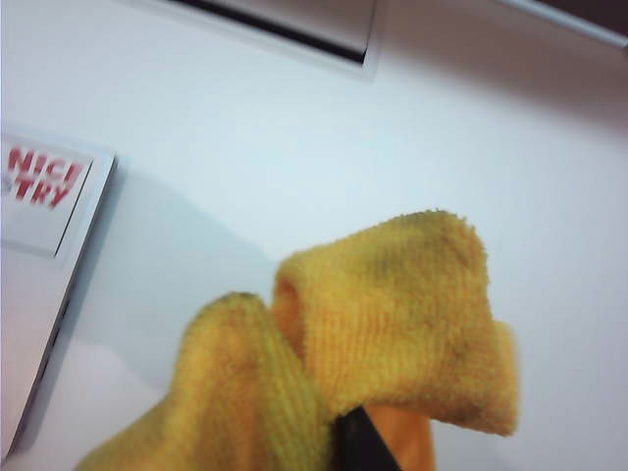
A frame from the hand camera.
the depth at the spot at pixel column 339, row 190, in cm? approx. 39.7 centimetres
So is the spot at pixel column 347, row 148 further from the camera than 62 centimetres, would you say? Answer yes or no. no
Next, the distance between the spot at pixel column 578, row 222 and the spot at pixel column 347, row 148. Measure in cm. approx. 25.0 centimetres
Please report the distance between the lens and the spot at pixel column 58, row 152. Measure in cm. approx. 32.7 centimetres
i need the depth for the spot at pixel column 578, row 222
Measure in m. approx. 0.455 metres
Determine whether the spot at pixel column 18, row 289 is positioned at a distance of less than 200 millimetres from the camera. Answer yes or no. no
